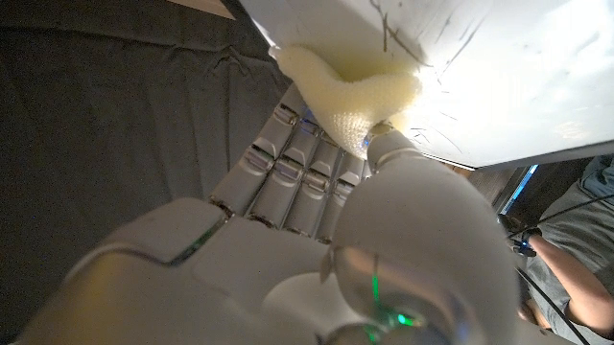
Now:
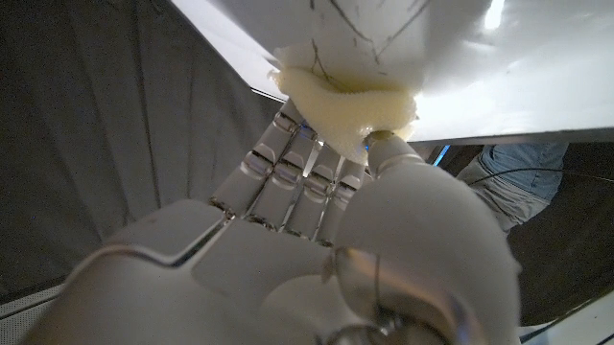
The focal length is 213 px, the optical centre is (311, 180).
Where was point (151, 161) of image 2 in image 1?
[225, 159]
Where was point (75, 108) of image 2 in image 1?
[174, 113]
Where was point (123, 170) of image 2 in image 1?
[204, 166]
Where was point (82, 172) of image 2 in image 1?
[176, 167]
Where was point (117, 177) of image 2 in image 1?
[200, 172]
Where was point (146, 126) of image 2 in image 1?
[223, 128]
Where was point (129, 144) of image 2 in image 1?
[210, 143]
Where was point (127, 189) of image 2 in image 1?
[206, 183]
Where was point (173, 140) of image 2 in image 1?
[243, 140]
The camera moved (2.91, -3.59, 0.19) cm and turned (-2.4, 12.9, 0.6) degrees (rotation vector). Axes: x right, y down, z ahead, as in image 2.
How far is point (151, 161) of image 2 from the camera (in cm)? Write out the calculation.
Match in image 1: (225, 159)
Lens distortion: small
With the camera's turn undone = (225, 159) rotated by (2.4, -12.9, -0.6) degrees = (161, 148)
Disparity in y = 148 − 161 = -13 px
Pixels from centre = 148 − 180 = -32 px
Depth = (focal length × move down − pixels from centre × move ahead) / disparity = (213 × (-3.59) − (-32) × 0.19) / (-13) = (-764.67 − (-6.08)) / (-13) = -758.59 / (-13) = 58.4 cm
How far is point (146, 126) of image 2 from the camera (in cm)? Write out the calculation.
Match in image 1: (223, 128)
Lens distortion: small
With the camera's turn undone = (223, 128) rotated by (2.4, -12.9, -0.6) degrees = (158, 112)
Disparity in y = 112 − 126 = -14 px
Pixels from centre = 112 − 180 = -68 px
Depth = (focal length × move down − pixels from centre × move ahead) / disparity = (213 × (-3.59) − (-68) × 0.19) / (-14) = (-764.67 − (-12.92)) / (-14) = -751.75 / (-14) = 53.7 cm
